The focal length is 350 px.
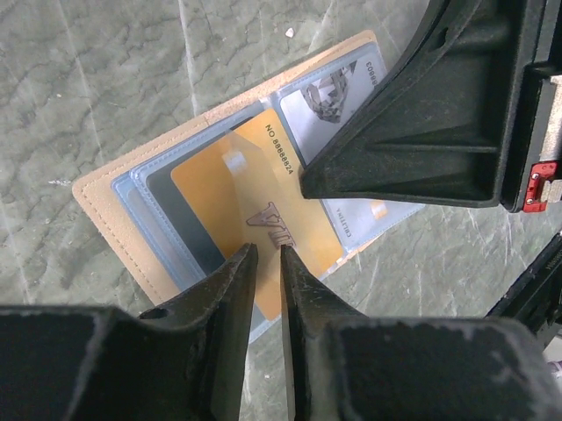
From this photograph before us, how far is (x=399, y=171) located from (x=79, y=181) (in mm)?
129

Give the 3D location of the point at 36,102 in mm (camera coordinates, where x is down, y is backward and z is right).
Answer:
(-39, -119, -85)

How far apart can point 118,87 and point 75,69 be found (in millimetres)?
14

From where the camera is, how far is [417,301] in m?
0.230

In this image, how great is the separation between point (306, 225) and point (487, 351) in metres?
0.143

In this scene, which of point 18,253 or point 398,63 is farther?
point 398,63

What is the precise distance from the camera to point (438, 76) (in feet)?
0.421

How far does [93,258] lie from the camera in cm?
13.5

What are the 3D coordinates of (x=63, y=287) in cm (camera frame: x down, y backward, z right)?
(2.9, -13.1, -8.4)

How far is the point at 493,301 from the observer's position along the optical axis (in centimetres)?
27.6

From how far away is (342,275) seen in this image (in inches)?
7.70

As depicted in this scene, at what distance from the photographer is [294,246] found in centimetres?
17.4

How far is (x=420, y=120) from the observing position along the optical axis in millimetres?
137

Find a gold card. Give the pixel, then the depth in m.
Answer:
(228,193), 0.154 m

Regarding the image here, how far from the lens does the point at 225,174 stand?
0.501ft

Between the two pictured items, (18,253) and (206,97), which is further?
(206,97)

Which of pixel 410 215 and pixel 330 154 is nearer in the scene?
pixel 330 154

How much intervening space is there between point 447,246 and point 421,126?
12.9 cm

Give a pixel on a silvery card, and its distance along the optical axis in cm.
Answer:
(329, 92), 17.3 cm
